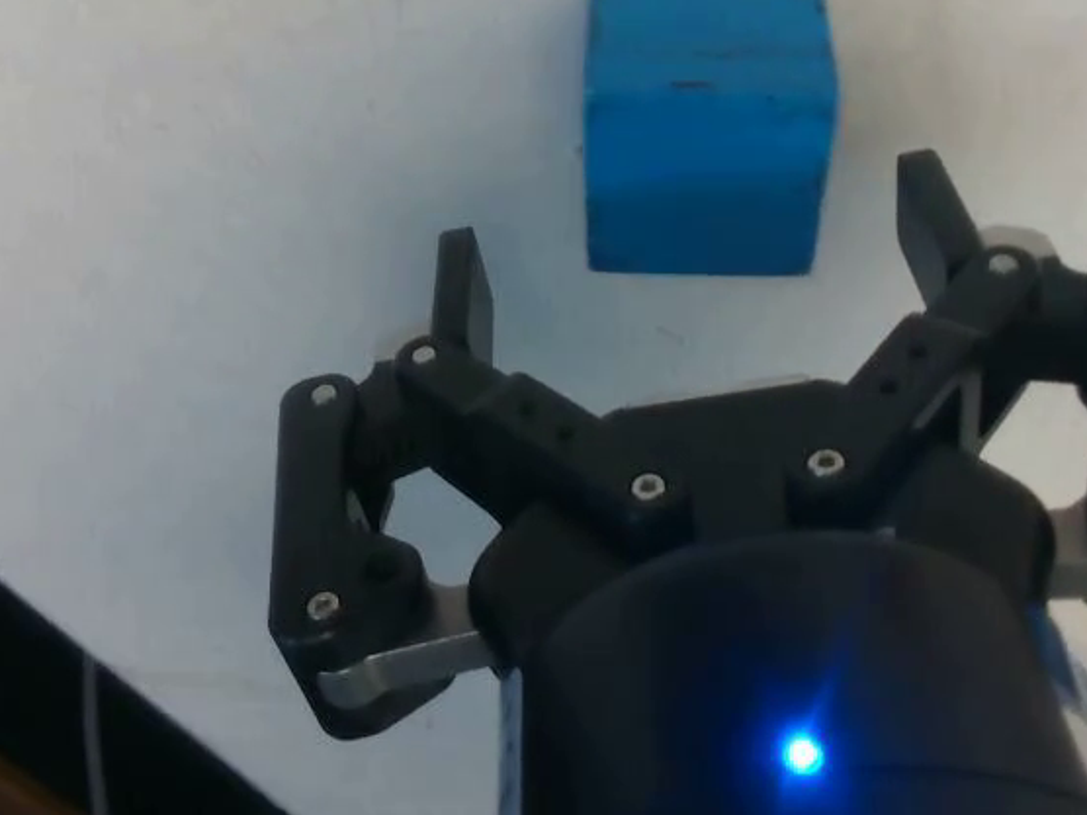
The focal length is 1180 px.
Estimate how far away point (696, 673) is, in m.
0.109
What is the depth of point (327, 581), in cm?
14.9
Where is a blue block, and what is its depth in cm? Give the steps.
Position in the image: (708, 55)
Edge pixels: (585, 117), (835, 117)
Size in the image = 835 - 585 = 250 px
True size ~ 4.9 cm
Depth = focal length * true size / size in the image = 1180 * 4.9 / 250 = 23.1 cm
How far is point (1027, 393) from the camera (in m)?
0.358
